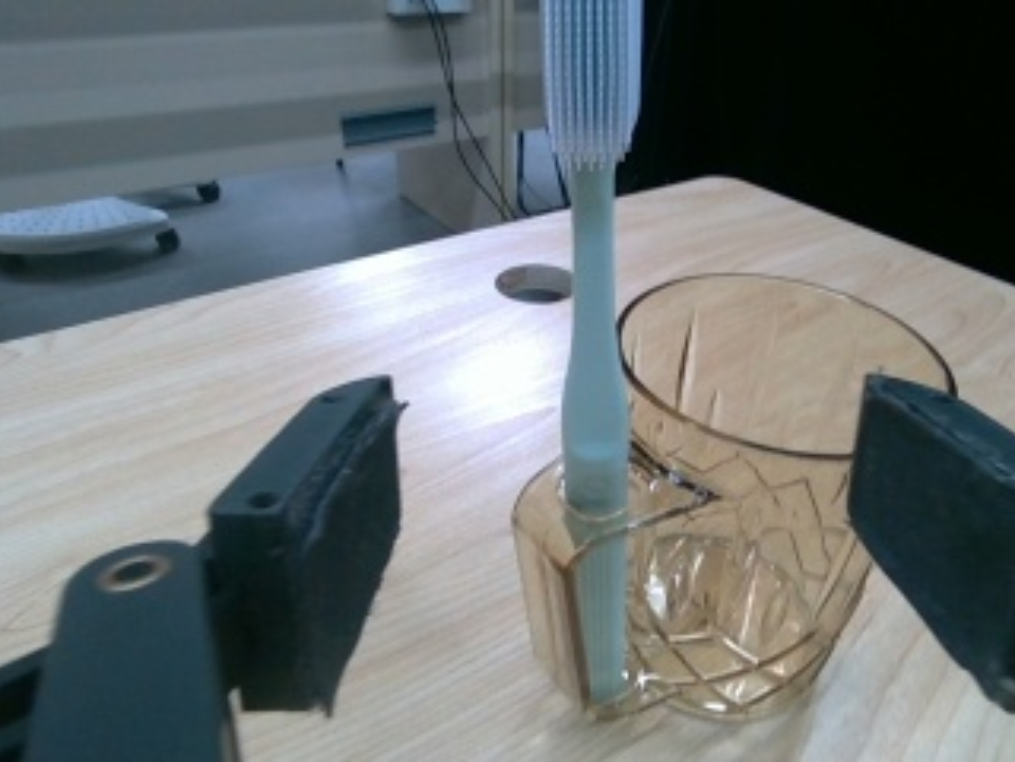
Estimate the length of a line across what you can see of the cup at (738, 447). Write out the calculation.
Physical span ~ 13.2 cm
Opposite edges: (605, 716), (819, 287)
Span in the image = sqrt((819 - 605)**2 + (716 - 287)**2) = 479 px
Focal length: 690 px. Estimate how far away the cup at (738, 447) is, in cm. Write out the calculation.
Distance = focal length * physical span / span in the image = 690 * 13.2 / 479 = 19.0 cm
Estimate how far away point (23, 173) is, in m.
1.19
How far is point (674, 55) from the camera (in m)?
1.37
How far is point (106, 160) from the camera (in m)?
1.25
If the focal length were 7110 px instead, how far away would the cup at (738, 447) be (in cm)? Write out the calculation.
Distance = focal length * physical span / span in the image = 7110 * 13.2 / 479 = 195.9 cm
